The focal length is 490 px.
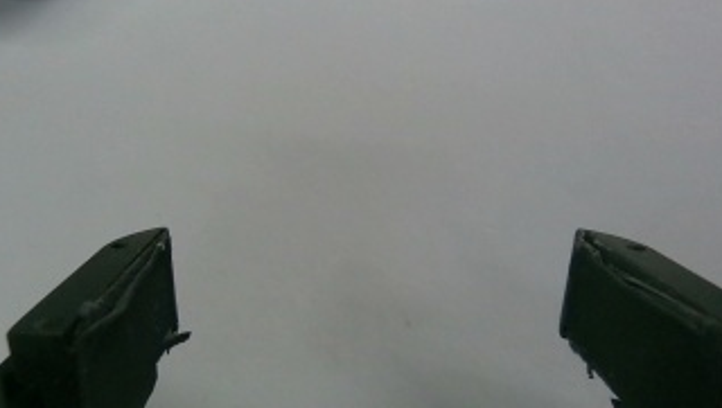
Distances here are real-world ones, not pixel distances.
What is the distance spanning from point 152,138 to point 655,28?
0.224 metres

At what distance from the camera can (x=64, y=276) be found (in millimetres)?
150

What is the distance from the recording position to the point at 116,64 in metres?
0.210

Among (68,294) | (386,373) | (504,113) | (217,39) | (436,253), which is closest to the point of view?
(68,294)

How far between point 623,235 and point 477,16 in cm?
12.2

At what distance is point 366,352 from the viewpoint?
0.140 metres

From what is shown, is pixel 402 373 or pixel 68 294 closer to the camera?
pixel 68 294

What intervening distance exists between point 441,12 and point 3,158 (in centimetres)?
19.6

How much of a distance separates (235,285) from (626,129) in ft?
0.513

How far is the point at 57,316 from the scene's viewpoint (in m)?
0.062

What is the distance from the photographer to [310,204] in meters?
0.170

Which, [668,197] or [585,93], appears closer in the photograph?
[668,197]

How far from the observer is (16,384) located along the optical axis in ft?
0.196

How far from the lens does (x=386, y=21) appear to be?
23.1cm

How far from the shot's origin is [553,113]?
0.199 m

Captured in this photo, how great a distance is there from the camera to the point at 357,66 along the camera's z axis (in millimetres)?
212

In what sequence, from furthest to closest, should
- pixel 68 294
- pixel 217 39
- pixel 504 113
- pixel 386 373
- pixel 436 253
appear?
pixel 217 39, pixel 504 113, pixel 436 253, pixel 386 373, pixel 68 294

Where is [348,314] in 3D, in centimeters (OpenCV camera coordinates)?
(-0.4, 3.3, 14.7)

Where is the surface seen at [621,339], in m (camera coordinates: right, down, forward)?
(0.042, 0.022, 0.080)

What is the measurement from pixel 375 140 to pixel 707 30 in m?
0.164

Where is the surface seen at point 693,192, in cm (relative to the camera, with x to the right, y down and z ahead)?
(11.5, -0.4, 17.8)

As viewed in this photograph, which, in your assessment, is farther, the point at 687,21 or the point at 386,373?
the point at 687,21
